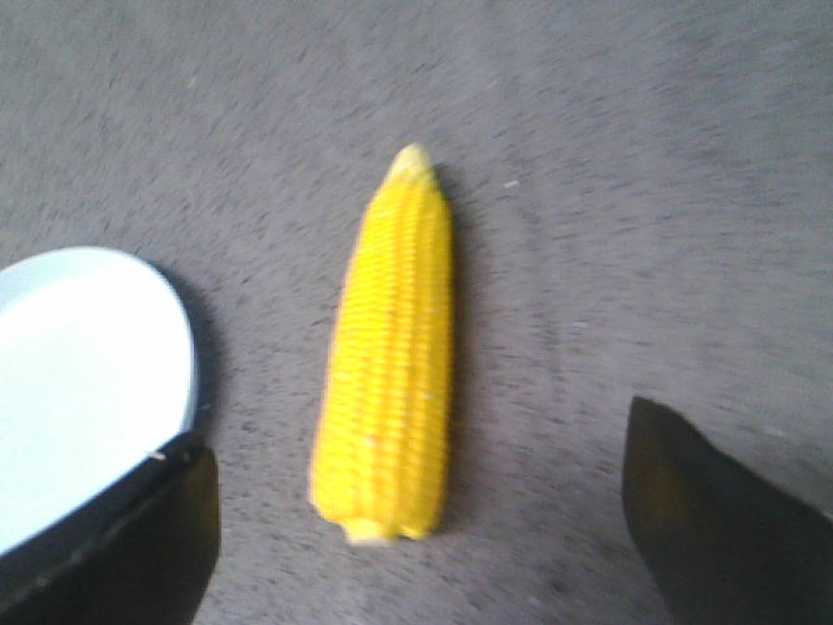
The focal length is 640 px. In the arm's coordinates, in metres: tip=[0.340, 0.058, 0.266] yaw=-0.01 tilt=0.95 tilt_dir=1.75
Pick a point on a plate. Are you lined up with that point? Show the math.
Plate: at (96, 341)
Where the gripper would land if lowered straight down: (533, 595)
Error right in the picture ≈ -0.214 m
Error up in the picture ≈ 0.132 m
Picture right, in the arm's axes = (cos(yaw), sin(yaw)) = (cos(-0.01), sin(-0.01)) = (1.000, -0.010)
Picture up, in the arm's axes = (-sin(yaw), cos(yaw)) = (0.010, 1.000)
Move = error right · picture right + error up · picture up = -0.214 · (1.000, -0.010) + 0.132 · (0.010, 1.000) = (-0.213, 0.134) m
Target = tip + move = (0.340, 0.058) + (-0.213, 0.134) = (0.127, 0.192) m
Length of the move = √((-0.213)² + 0.134²) = 0.252 m
Lined up (within 0.02 m)? 0.252 ≥ 0.02, so no
